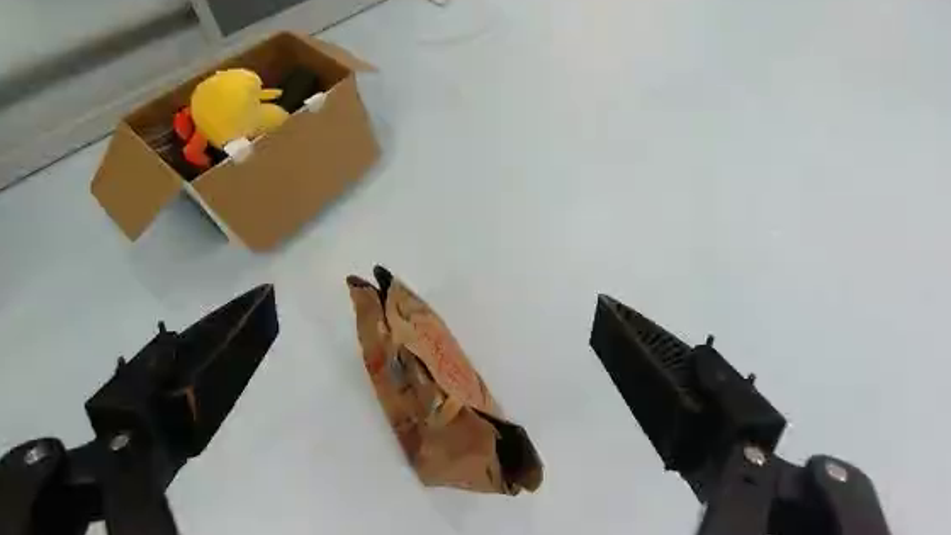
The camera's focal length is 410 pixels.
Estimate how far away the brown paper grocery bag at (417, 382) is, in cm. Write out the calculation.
True size ≈ 33.2 cm
Edges: (349, 291), (501, 493)
Size in the image = √((501 − 349)² + (493 − 291)²) = 253 px
Distance = focal length × true size / size in the image = 410 × 33.2 / 253 = 53.8 cm
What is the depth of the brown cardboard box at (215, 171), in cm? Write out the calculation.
True size ≈ 57.9 cm
Edges: (117, 224), (359, 94)
Size in the image = √((359 − 117)² + (224 − 94)²) = 275 px
Distance = focal length × true size / size in the image = 410 × 57.9 / 275 = 86.3 cm
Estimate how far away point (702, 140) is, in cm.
123.9
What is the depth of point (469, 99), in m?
1.343
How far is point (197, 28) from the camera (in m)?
1.229
